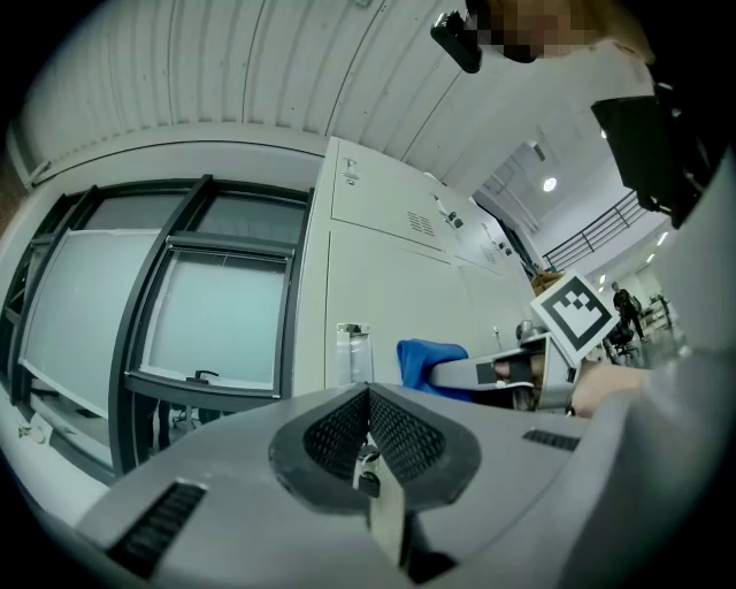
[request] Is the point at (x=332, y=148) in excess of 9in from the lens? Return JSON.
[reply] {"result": true}
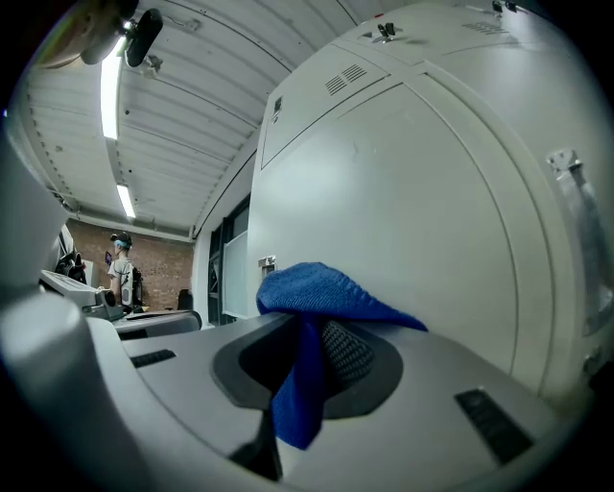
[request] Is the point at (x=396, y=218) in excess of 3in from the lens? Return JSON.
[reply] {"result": true}
